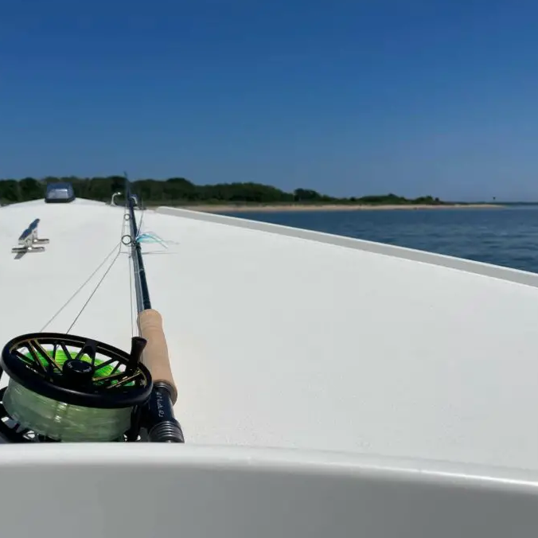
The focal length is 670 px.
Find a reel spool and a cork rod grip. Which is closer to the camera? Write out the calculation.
Reel spool: pixel (68, 390), depth ≈ 40.6 cm
Cork rod grip: pixel (157, 348), depth ≈ 58.2 cm
Compare the depths: 40.6 < 58.2
Closer: reel spool
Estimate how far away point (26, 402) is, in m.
0.43
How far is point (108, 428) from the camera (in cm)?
42.6
